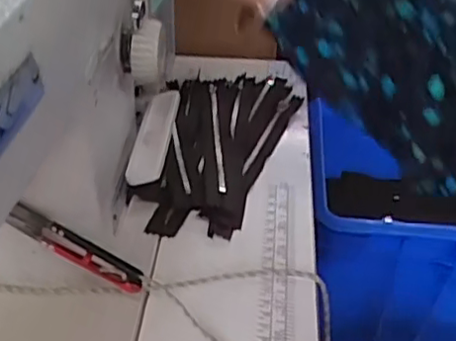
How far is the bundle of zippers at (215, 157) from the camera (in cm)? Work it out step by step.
Endpoints: (286, 79), (145, 232)
Real span ≈ 18.1 cm
Apparent span = √((286 - 145)² + (232 - 79)²) = 208 px
Focal length ≈ 620 px
Distance from the camera = focal length × real span / apparent span = 620 × 18.1 / 208 = 54.0 cm
